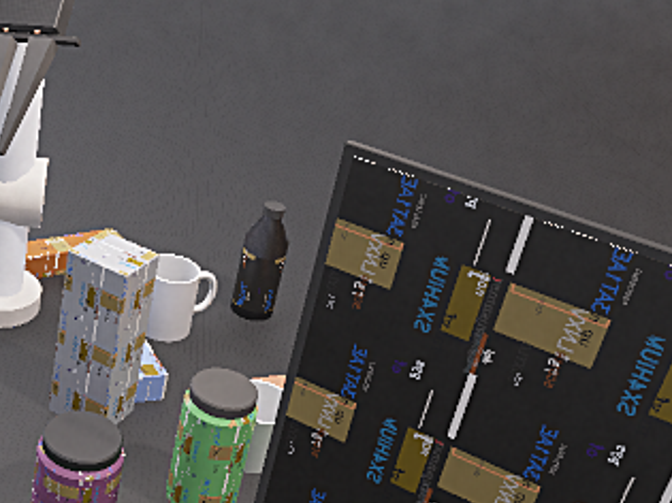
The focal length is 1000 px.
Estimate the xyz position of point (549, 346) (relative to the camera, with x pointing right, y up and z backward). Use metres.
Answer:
(0.154, -0.070, -0.784)

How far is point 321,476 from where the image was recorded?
0.91 m

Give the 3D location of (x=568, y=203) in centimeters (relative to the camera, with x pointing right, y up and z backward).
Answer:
(45.8, 9.7, -213.9)

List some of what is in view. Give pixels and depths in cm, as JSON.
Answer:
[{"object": "jar", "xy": [77, 472], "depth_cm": 95.1}, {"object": "mug", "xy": [176, 297], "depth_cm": 130.8}, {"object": "box", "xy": [103, 327], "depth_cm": 107.1}]

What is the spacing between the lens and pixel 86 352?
109.3 centimetres

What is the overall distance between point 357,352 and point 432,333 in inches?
2.68

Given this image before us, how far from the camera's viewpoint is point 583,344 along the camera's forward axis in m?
0.77

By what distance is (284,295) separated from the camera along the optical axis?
1529 millimetres

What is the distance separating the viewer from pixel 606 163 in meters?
2.42

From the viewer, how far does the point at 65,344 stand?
1102 mm

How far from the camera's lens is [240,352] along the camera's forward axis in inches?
53.51

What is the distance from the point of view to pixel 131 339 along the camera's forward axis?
43.56 inches
